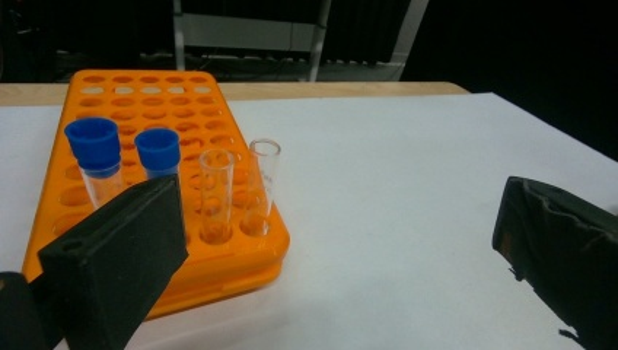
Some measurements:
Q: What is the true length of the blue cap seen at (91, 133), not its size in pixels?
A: about 2.2 centimetres
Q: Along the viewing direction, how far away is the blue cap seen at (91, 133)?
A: about 11.9 centimetres
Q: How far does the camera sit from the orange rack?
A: about 27.6 centimetres
